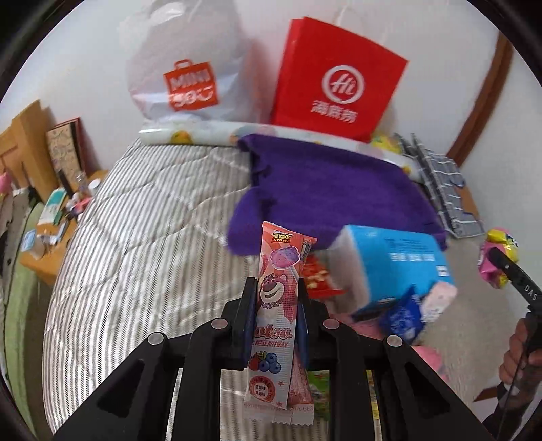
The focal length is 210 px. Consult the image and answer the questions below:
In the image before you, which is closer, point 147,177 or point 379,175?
point 147,177

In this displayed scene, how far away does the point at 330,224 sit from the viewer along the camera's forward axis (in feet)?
0.90

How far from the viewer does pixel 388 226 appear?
0.987 ft

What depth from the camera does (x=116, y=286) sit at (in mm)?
165

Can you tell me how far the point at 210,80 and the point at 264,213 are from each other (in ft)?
0.81

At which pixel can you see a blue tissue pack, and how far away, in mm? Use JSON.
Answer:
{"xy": [396, 265], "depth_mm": 179}

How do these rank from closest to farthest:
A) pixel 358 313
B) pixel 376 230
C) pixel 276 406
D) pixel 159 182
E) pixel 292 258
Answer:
pixel 276 406, pixel 292 258, pixel 358 313, pixel 376 230, pixel 159 182

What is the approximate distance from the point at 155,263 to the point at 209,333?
0.16 meters

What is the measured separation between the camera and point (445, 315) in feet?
0.71

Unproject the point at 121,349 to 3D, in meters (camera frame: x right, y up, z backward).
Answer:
(-0.141, -0.109, -0.128)

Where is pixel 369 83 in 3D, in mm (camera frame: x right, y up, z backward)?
(186, 293, -307)

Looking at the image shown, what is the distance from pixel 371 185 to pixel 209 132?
311mm

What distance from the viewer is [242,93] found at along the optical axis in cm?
30.4

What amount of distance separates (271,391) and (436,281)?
214 mm

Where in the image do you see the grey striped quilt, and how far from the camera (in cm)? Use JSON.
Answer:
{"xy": [135, 257], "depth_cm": 19.0}

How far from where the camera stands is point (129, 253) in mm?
191

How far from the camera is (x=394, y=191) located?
0.37m

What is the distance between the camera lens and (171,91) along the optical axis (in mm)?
269

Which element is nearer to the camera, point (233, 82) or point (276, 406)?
point (276, 406)
